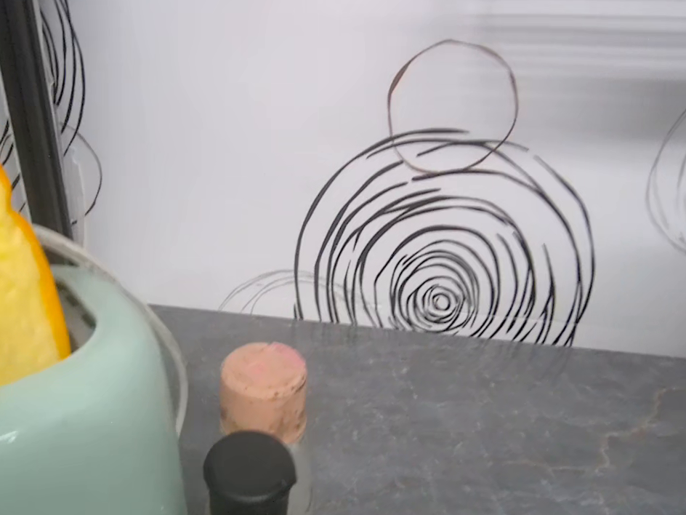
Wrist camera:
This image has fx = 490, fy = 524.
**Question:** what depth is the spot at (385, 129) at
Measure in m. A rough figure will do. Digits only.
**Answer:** 0.51

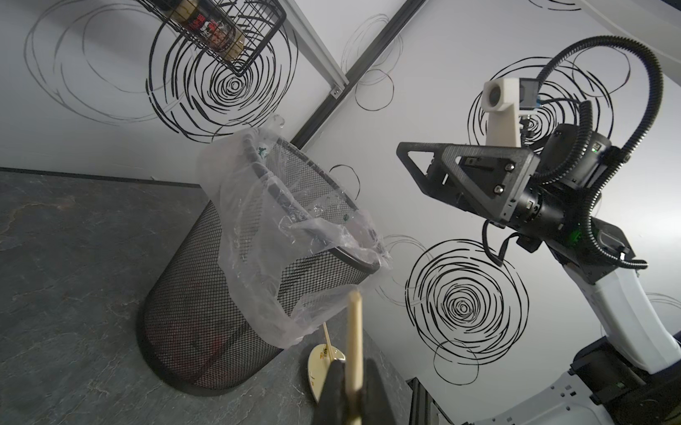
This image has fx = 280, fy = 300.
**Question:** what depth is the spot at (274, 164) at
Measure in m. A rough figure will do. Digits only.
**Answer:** 0.41

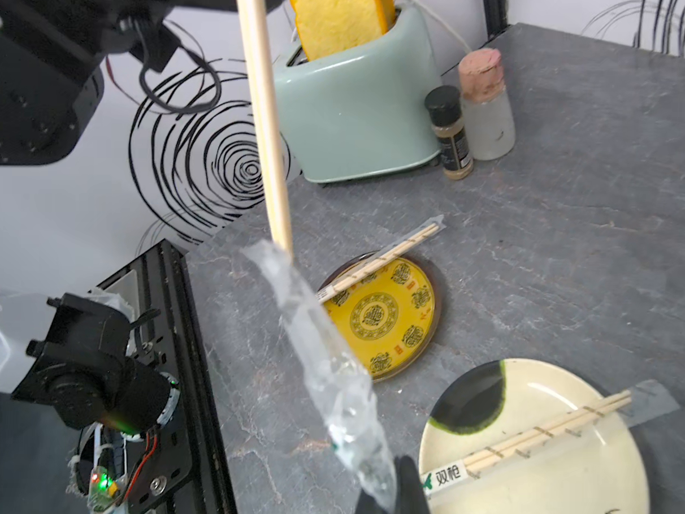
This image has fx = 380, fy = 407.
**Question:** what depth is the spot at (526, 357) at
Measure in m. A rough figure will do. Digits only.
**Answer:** 0.31

